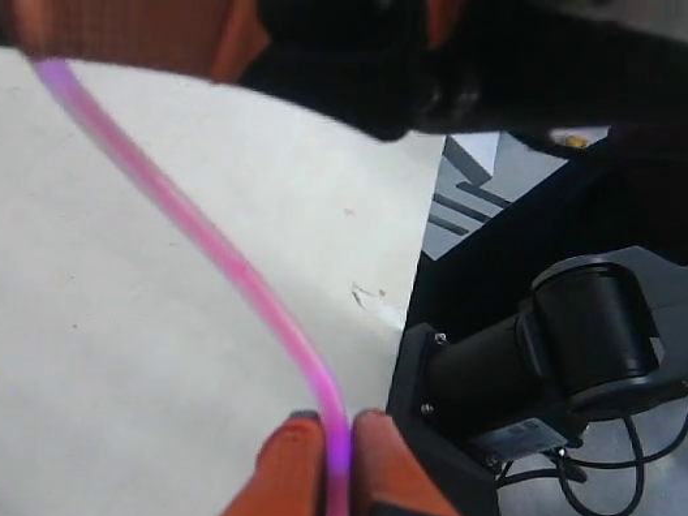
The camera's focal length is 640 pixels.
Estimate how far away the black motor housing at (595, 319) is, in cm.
39.1
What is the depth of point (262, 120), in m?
0.553
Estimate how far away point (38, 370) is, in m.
0.335
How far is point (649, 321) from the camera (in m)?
0.378
